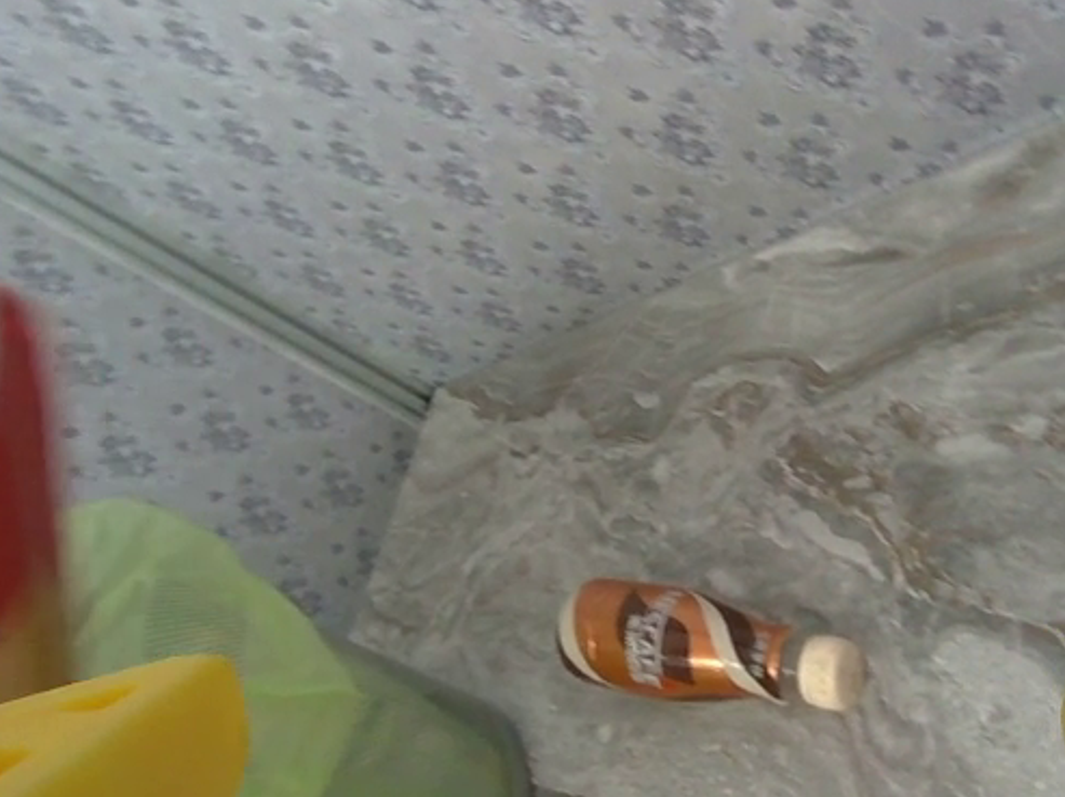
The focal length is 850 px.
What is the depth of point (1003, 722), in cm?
34.5
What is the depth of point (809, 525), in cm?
46.5
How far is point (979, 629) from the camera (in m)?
0.371
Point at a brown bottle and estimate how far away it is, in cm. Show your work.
Pixel: (638, 638)
Edge pixels: (560, 625), (865, 675)
Size in pixels = sqrt((865 - 560)^2 + (675 - 625)^2) = 309 px
Physical size ≈ 16.6 cm
Depth = focal length * physical size / size in pixels = 850 * 16.6 / 309 = 45.7 cm
